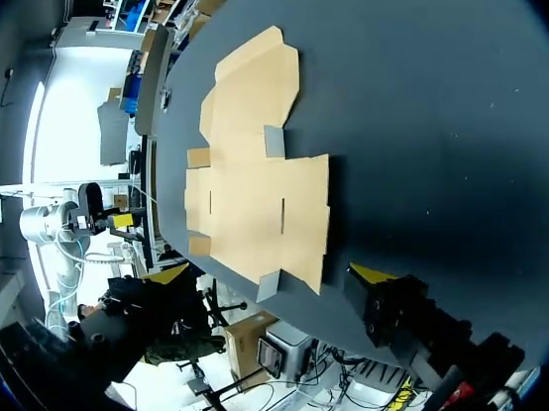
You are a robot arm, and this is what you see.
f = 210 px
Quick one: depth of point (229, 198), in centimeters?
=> 34.5 cm.
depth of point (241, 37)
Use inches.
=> 11.9 in.
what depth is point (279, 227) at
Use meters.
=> 0.262 m.
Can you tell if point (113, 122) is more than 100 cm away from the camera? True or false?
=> True.
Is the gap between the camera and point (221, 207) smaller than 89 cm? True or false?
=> True.
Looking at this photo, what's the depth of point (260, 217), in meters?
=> 0.290 m.
